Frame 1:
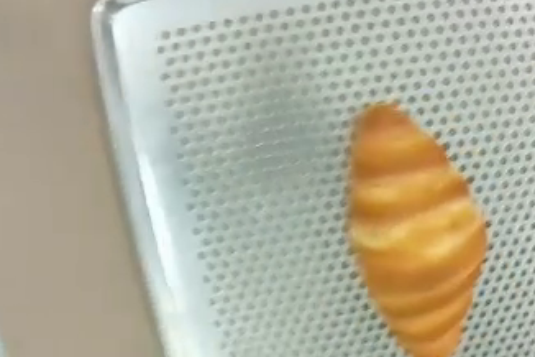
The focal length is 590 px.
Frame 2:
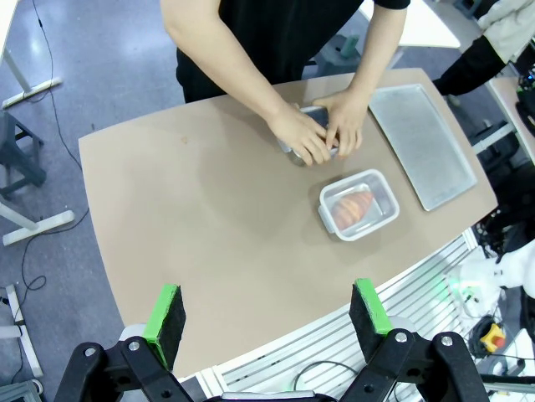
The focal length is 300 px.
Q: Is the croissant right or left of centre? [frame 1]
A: Right
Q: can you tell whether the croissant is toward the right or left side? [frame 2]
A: Right
